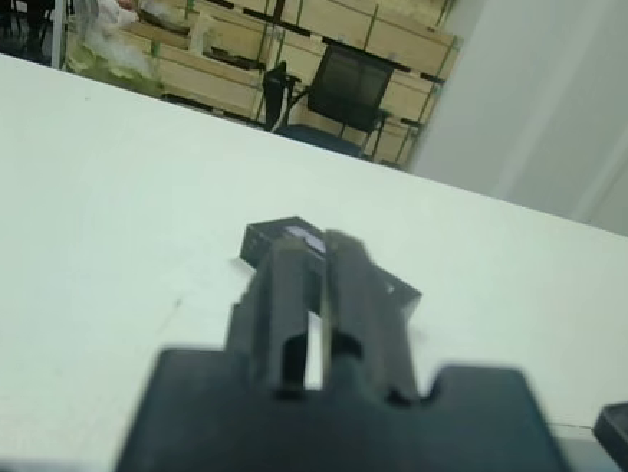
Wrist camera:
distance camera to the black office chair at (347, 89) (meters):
2.5
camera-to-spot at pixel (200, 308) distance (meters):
0.2
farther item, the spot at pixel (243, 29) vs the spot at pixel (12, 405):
spot at pixel (243, 29)
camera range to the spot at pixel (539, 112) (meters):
2.7
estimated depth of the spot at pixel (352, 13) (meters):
2.6
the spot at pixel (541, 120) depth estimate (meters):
2.8
